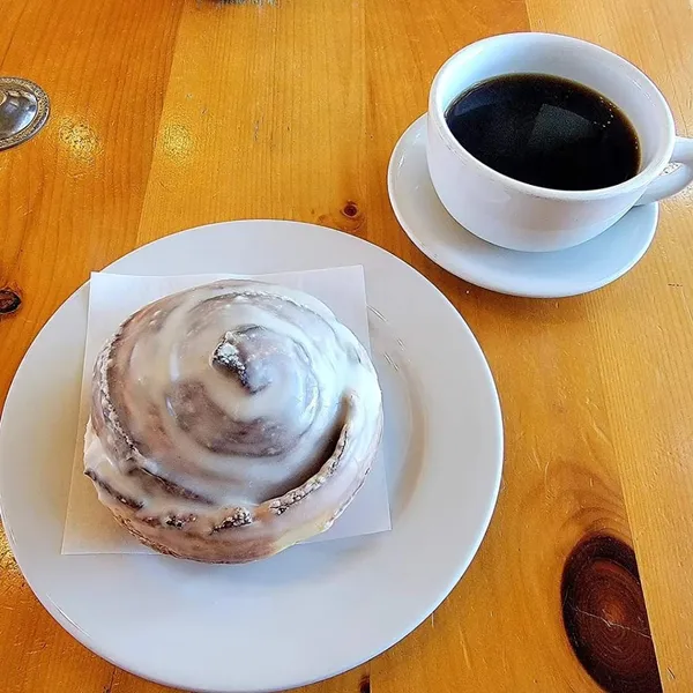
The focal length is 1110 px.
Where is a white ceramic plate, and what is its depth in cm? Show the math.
Location: (497, 259)
Edges: (390, 199), (621, 275)
Apparent size = √((621 − 390)² + (275 − 199)²) = 243 px
Real size ≈ 12.1 cm
Depth = focal length × real size / apparent size = 1110 × 12.1 / 243 = 55.3 cm
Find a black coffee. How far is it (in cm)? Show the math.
Location: (545, 132)
Edges: (448, 109), (638, 155)
Apparent size = √((638 − 448)² + (155 − 109)²) = 195 px
Real size ≈ 9.5 cm
Depth = focal length × real size / apparent size = 1110 × 9.5 / 195 = 54.1 cm
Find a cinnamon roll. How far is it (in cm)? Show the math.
Location: (232, 420)
Edges: (89, 476), (371, 365)
Apparent size = √((371 − 89)² + (476 − 365)²) = 303 px
Real size ≈ 11.9 cm
Depth = focal length × real size / apparent size = 1110 × 11.9 / 303 = 43.6 cm
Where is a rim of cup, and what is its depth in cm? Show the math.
Location: (535, 188)
Edges: (431, 87), (673, 142)
Apparent size = √((673 − 431)² + (142 − 87)²) = 248 px
Real size ≈ 11.5 cm
Depth = focal length × real size / apparent size = 1110 × 11.5 / 248 = 51.5 cm
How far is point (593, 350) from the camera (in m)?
0.541
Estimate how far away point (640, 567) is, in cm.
48.2
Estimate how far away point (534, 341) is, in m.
0.542
